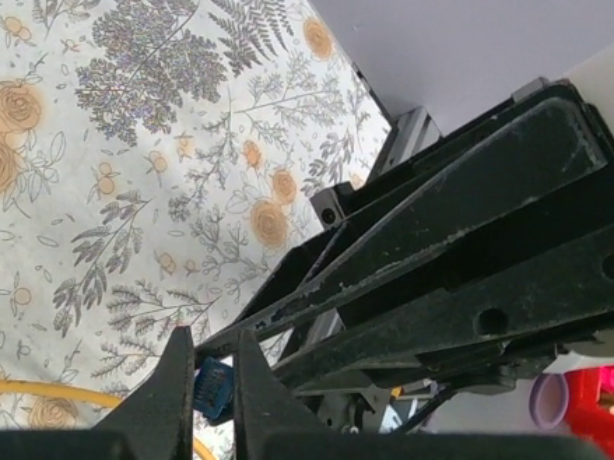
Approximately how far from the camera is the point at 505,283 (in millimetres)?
165

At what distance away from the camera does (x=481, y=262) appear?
174mm

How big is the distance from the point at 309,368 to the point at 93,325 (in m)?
0.21

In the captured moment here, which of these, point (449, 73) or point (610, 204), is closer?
point (610, 204)

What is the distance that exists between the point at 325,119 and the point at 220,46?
0.13 metres

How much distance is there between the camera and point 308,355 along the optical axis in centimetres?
16.1

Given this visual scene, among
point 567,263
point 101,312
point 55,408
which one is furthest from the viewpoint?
point 101,312

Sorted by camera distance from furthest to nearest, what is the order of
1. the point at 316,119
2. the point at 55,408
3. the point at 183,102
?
the point at 316,119
the point at 183,102
the point at 55,408

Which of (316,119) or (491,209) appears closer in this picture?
(491,209)

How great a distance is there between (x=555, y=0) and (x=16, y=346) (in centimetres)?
56.3

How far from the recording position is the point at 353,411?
0.46 m

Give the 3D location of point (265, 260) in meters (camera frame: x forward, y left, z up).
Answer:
(0.449, 0.032, -0.023)

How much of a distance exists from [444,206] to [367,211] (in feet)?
0.13

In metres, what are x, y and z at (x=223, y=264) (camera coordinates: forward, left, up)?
(0.415, 0.059, -0.025)

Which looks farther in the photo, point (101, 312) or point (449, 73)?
point (449, 73)

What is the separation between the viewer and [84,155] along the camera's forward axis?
0.35m

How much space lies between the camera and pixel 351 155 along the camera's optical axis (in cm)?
57.6

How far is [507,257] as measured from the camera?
0.565 ft

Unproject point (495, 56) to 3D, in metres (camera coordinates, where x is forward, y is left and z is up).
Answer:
(0.655, -0.191, 0.177)

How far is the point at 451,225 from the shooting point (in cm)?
16.9

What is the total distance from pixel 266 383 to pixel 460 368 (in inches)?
4.63

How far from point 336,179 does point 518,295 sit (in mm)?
388

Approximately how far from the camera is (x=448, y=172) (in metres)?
0.17
